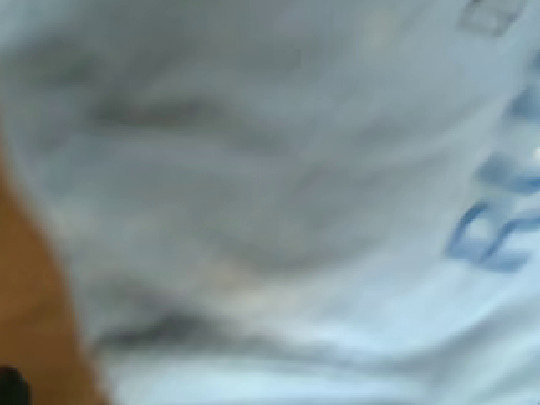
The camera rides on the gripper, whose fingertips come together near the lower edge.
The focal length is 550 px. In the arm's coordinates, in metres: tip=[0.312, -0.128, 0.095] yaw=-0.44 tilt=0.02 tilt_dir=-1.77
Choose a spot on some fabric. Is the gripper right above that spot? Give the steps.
Fabric: pixel (410, 148)
Going straight down, the gripper lands at: (284, 167)
Gap right in the image ≈ 0.042 m
Gap up in the image ≈ 0.008 m
Image right, in the arm's axes = (cos(yaw), sin(yaw)) = (cos(-0.44), sin(-0.44)) = (0.905, -0.426)
Image up, in the arm's axes = (-sin(yaw), cos(yaw)) = (0.426, 0.905)
Move = gap right · image right + gap up · image up = 0.042 · (0.905, -0.426) + 0.008 · (0.426, 0.905) = (0.041, -0.011) m
New position = tip + move = (0.312, -0.128) + (0.041, -0.011) = (0.353, -0.139) m
Length of the move = √(0.041² + (-0.011)²) = 0.042 m
Lined up (within 0.02 m)? 0.042 ≥ 0.02, so no
